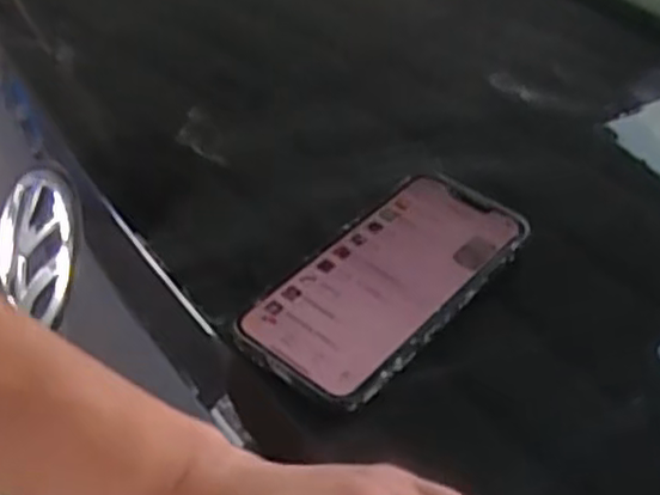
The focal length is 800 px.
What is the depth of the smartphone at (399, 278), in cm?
38.3
